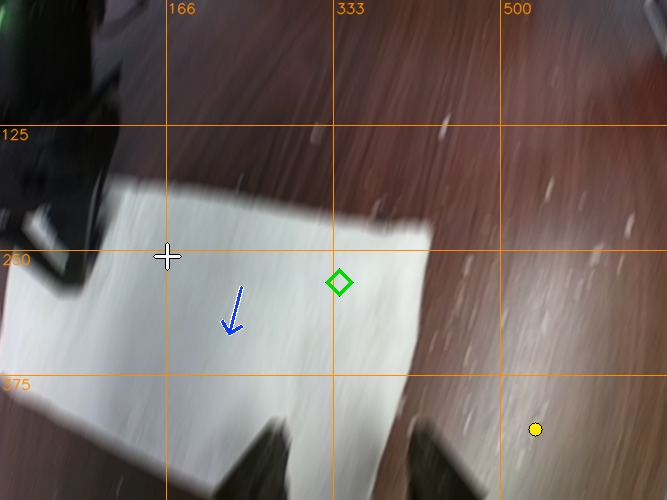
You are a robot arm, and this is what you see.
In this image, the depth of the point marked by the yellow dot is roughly 127 mm.
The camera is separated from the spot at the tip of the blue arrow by 152 mm.
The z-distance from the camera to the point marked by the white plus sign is 163 mm.
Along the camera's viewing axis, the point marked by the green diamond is 155 mm out.
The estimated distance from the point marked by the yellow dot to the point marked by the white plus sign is 194 mm.
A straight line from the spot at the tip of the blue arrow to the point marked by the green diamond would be 55 mm long.
